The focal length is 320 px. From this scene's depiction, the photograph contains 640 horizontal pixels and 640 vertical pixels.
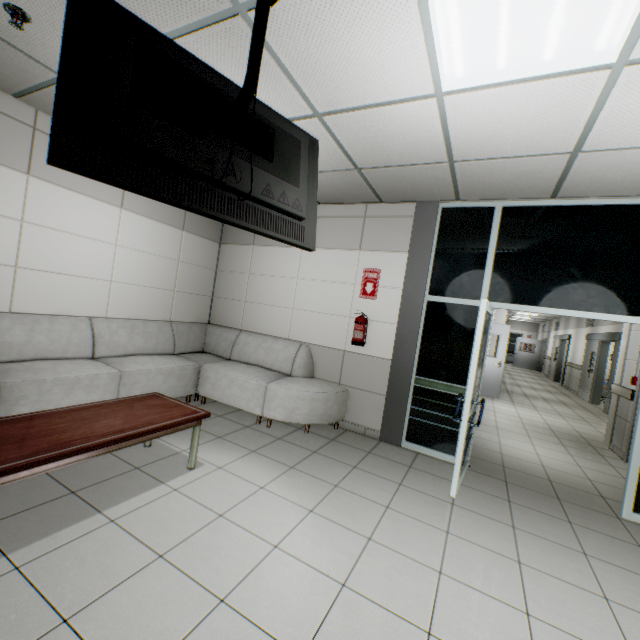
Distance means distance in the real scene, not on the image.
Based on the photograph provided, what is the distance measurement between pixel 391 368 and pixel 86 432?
11.1 ft

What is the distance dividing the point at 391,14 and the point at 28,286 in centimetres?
427

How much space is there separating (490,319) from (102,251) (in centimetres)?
502

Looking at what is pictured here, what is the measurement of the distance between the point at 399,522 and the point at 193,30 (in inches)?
153

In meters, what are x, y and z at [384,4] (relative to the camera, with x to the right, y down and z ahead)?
(0.35, -1.69, 1.72)

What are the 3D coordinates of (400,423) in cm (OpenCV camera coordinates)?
(108, 139, 429)

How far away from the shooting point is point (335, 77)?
2.30 m

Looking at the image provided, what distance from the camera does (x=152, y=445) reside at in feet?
10.8

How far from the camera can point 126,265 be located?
448 cm

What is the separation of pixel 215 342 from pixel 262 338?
0.93m

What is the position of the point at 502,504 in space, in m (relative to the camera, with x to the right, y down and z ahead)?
(1.81, 1.83, 3.17)

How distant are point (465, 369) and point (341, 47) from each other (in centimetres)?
352

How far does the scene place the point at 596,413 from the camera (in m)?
8.95

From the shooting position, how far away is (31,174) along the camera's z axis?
3455mm

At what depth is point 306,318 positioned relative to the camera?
5.06 meters

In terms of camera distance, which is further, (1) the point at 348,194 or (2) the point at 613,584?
(1) the point at 348,194

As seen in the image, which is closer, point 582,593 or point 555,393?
point 582,593

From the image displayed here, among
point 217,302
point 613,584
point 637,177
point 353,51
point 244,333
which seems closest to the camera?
point 353,51

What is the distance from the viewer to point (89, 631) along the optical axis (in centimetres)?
147

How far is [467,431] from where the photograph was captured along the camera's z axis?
3.49m

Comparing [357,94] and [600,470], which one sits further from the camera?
[600,470]

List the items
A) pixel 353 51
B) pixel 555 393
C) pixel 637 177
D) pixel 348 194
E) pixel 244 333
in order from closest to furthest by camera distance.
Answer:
pixel 353 51, pixel 637 177, pixel 348 194, pixel 244 333, pixel 555 393

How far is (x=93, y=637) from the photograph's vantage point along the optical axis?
1.44 m
